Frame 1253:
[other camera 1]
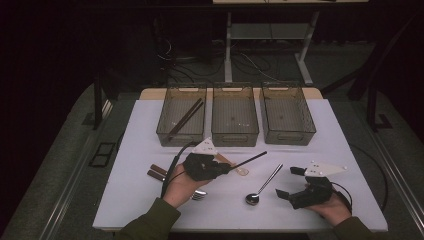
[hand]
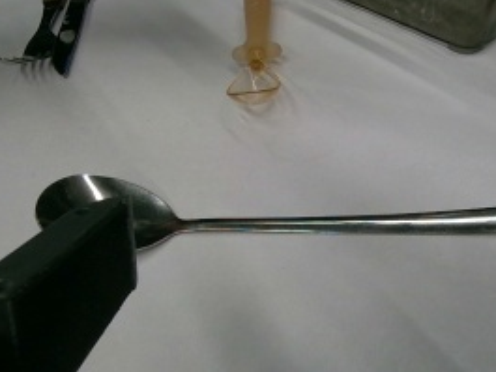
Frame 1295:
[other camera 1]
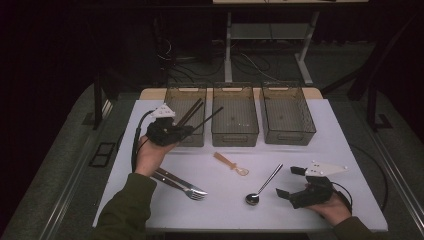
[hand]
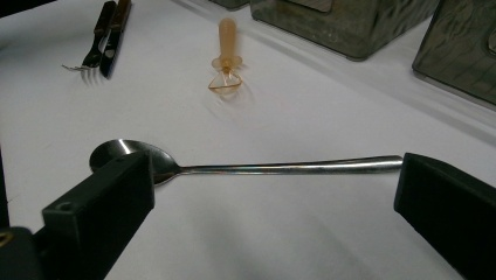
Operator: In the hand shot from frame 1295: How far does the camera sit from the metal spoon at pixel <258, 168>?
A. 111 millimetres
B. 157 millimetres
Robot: B.
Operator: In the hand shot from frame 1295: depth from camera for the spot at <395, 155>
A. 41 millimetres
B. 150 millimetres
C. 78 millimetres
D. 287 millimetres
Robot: B.
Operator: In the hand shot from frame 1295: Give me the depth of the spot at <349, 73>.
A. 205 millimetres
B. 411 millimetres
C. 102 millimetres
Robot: A.
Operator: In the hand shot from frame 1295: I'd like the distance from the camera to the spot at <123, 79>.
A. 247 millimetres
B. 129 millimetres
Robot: A.
